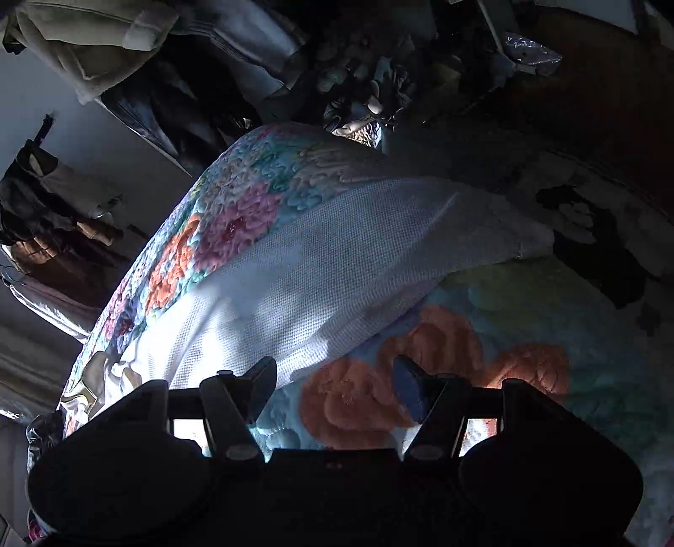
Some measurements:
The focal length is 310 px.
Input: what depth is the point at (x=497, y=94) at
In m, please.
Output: 1.042 metres
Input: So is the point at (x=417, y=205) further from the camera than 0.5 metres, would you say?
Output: No
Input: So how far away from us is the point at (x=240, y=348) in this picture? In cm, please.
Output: 26.1 centimetres
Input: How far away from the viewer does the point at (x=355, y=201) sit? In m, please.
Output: 0.266 metres
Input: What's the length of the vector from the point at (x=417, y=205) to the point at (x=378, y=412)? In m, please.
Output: 0.155 metres
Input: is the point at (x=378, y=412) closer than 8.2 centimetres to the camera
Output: No
